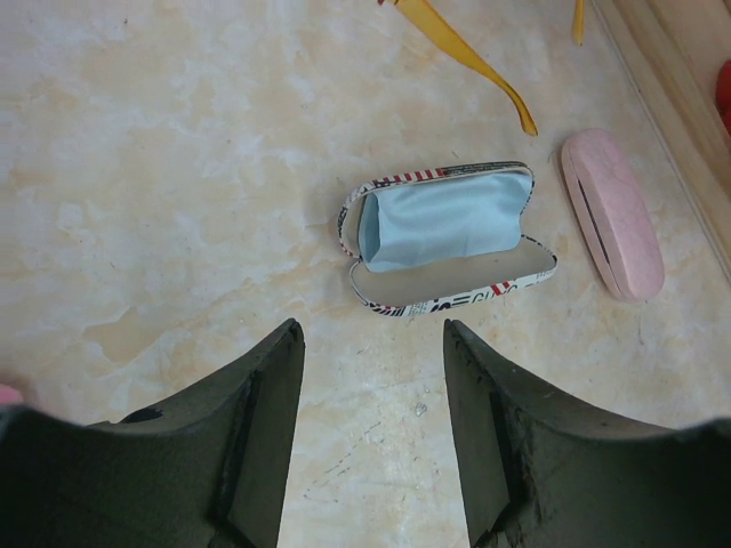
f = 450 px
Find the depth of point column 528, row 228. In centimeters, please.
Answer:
38
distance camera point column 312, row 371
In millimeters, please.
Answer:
300
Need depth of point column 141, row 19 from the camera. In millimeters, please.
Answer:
301
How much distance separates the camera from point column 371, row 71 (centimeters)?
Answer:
36
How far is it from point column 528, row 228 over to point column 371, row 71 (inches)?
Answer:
7
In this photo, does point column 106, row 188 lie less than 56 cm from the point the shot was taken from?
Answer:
Yes
